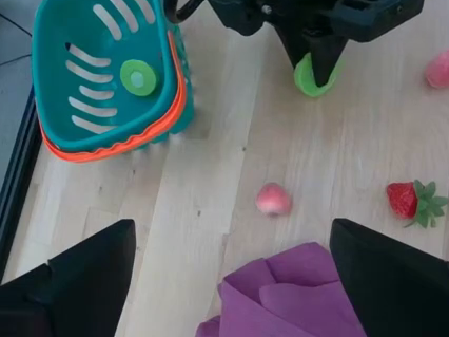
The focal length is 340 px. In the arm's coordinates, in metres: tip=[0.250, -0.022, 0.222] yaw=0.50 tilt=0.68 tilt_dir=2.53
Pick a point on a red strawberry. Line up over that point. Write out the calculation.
Red strawberry: at (403, 197)
Spot straight below the gripper: (298, 256)
Gap right in the image ~ 0.088 m
Gap up in the image ~ 0.045 m
Image right, in the arm's axes = (cos(yaw), sin(yaw)) = (cos(0.50), sin(0.50)) = (0.878, 0.479)
Image up, in the arm's axes = (-sin(yaw), cos(yaw)) = (-0.479, 0.878)
Move = gap right * image right + gap up * image up = 0.088 * (0.878, 0.479) + 0.045 * (-0.479, 0.878) = (0.056, 0.082) m
Target = tip + move = (0.250, -0.022) + (0.056, 0.082) = (0.306, 0.060) m
Distance to move = sqrt(0.056**2 + 0.082**2) = 0.099 m
Already lined up (within 0.02 m)? 0.099 >= 0.02, so no
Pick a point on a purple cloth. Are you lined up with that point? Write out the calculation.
Purple cloth: at (288, 322)
Spot straight below the gripper: (298, 256)
Gap right in the image ~ -0.006 m
Gap up in the image ~ -0.050 m
Image right, in the arm's axes = (cos(yaw), sin(yaw)) = (cos(0.50), sin(0.50)) = (0.878, 0.479)
Image up, in the arm's axes = (-sin(yaw), cos(yaw)) = (-0.479, 0.878)
Move = gap right * image right + gap up * image up = -0.006 * (0.878, 0.479) + (-0.050) * (-0.479, 0.878) = (0.019, -0.047) m
Target = tip + move = (0.250, -0.022) + (0.019, -0.047) = (0.269, -0.069) m
Distance to move = sqrt(0.019**2 + (-0.047)**2) = 0.051 m
Lined up (within 0.02 m)? 0.051 >= 0.02, so no
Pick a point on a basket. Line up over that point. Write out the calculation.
Basket: at (112, 74)
Spot straight below the gripper: (298, 256)
Gap right in the image ~ -0.228 m
Gap up in the image ~ 0.238 m
Image right, in the arm's axes = (cos(yaw), sin(yaw)) = (cos(0.50), sin(0.50)) = (0.878, 0.479)
Image up, in the arm's axes = (-sin(yaw), cos(yaw)) = (-0.479, 0.878)
Move = gap right * image right + gap up * image up = -0.228 * (0.878, 0.479) + 0.238 * (-0.479, 0.878) = (-0.314, 0.100) m
Target = tip + move = (0.250, -0.022) + (-0.314, 0.100) = (-0.064, 0.078) m
Distance to move = sqrt((-0.314)**2 + 0.100**2) = 0.330 m
Already lined up (within 0.02 m)? 0.330 >= 0.02, so no
